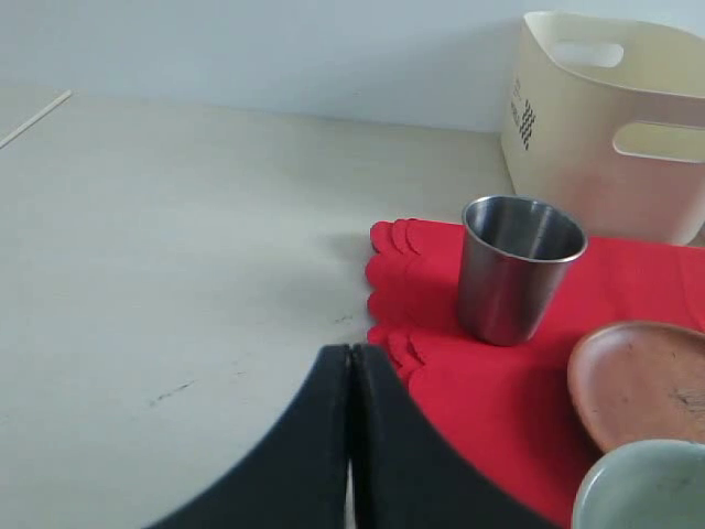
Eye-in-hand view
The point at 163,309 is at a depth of 38 cm.
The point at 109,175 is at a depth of 52 cm.
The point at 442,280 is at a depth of 41 cm.
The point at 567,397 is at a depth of 33 cm.
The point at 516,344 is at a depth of 37 cm.
